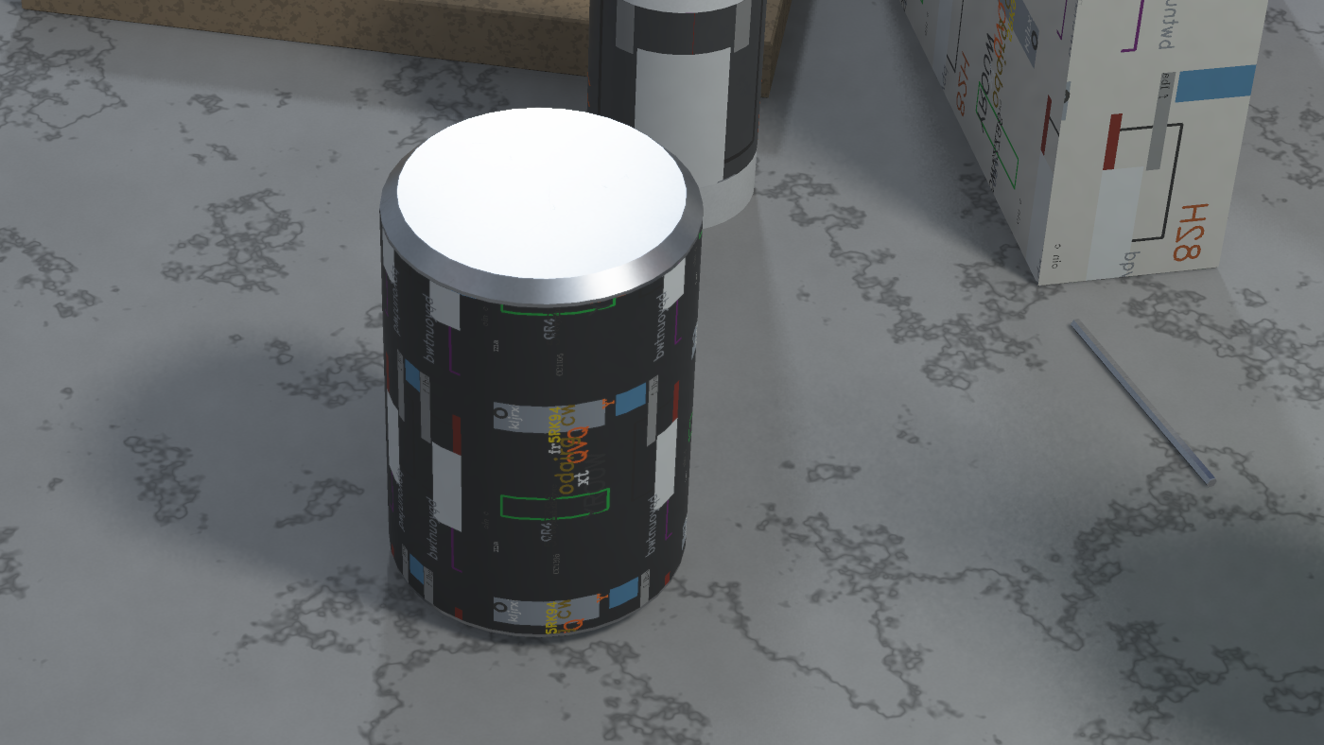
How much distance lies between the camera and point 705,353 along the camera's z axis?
0.840 meters

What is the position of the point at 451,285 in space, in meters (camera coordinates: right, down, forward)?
(-0.047, -0.019, 0.686)

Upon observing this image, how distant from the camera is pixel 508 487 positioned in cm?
71.7

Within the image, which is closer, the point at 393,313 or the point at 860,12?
the point at 393,313

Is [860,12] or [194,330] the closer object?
[194,330]

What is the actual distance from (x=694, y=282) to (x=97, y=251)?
225 mm

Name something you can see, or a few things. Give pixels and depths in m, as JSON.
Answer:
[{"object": "can", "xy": [539, 368], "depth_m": 0.694}]

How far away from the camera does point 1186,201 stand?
0.858 meters

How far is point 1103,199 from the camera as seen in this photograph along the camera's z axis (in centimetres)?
85.2

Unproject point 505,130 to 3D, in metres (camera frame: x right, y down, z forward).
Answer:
(-0.037, -0.056, 0.726)

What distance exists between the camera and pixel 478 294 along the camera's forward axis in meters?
0.684

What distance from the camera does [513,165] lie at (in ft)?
2.347

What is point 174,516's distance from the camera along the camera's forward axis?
78.2 cm

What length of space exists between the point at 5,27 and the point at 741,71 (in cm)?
24.3

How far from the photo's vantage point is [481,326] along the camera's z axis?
0.689 meters

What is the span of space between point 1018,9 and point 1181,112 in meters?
0.055

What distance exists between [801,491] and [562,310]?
0.135m

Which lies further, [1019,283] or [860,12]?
[860,12]
